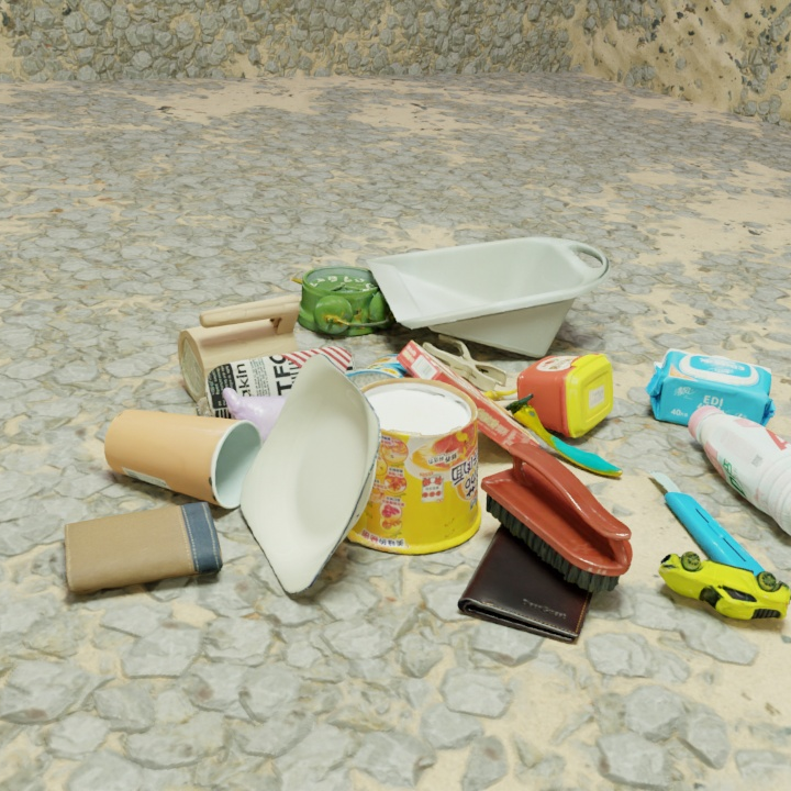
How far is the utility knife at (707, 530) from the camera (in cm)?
91.6
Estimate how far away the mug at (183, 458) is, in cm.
89.3
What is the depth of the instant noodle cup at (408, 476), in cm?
88.0
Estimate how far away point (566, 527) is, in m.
0.789
